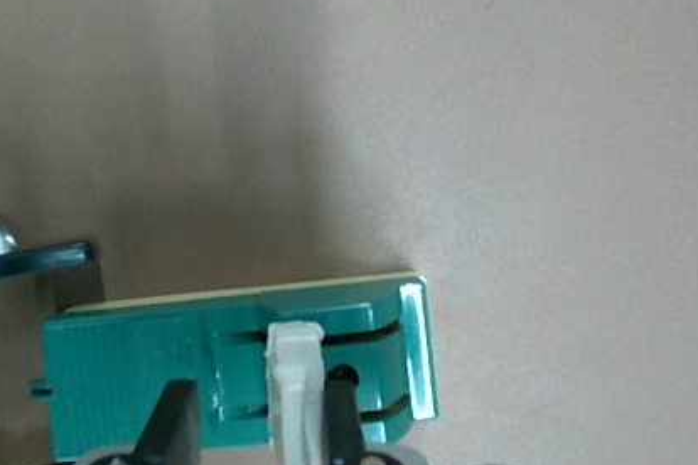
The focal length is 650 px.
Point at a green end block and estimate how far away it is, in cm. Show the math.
Pixel: (113, 352)
Endpoints: (34, 392), (430, 353)
Size in pixels = √((430 - 34)² + (392 - 353)²) = 398 px
Actual size ≈ 12.2 cm
Depth = focal length × actual size / size in pixels = 650 × 12.2 / 398 = 19.9 cm
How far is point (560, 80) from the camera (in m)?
0.23
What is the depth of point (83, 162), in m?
0.23
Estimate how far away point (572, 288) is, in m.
0.22
